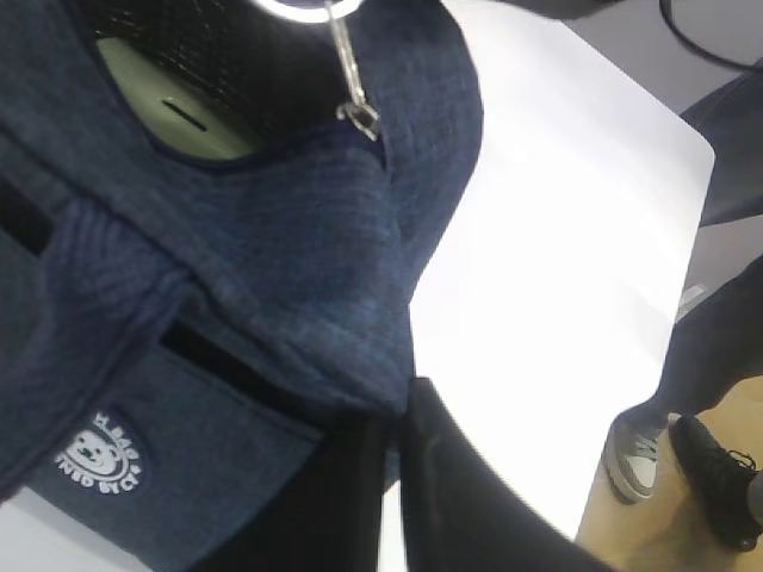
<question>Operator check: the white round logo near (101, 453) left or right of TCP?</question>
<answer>Left.</answer>
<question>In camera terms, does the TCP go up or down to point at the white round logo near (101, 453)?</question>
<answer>Down.</answer>
